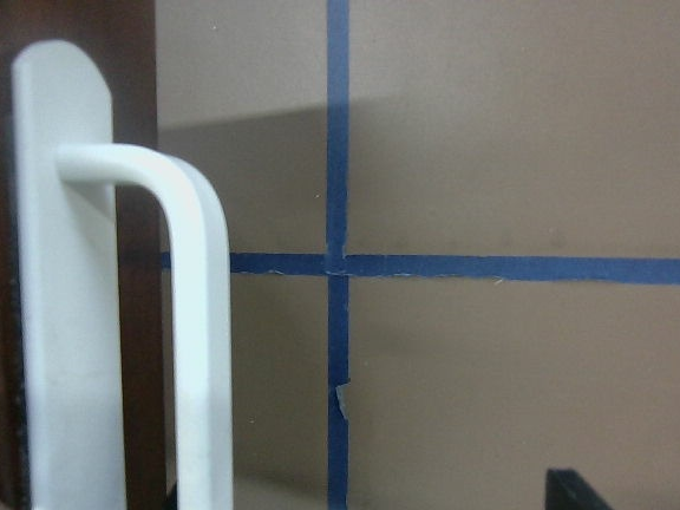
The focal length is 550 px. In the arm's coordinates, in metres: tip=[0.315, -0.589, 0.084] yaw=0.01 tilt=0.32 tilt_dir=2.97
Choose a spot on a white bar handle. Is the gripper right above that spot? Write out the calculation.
White bar handle: pixel (188, 200)
Where the gripper would land: (422, 410)
Gap right in the image: about -0.023 m
Gap up in the image: about 0.078 m
Image right, in the arm's axes = (cos(yaw), sin(yaw)) = (cos(0.01), sin(0.01)) = (1.000, 0.010)
Image up, in the arm's axes = (-sin(yaw), cos(yaw)) = (-0.010, 1.000)
Move = gap right * image right + gap up * image up = -0.023 * (1.000, 0.010) + 0.078 * (-0.010, 1.000) = (-0.024, 0.078) m
New position = tip + move = (0.315, -0.589) + (-0.024, 0.078) = (0.291, -0.511) m
Length of the move = sqrt((-0.024)^2 + 0.078^2) = 0.082 m
Lined up (within 0.02 m)? 0.082 >= 0.02, so no
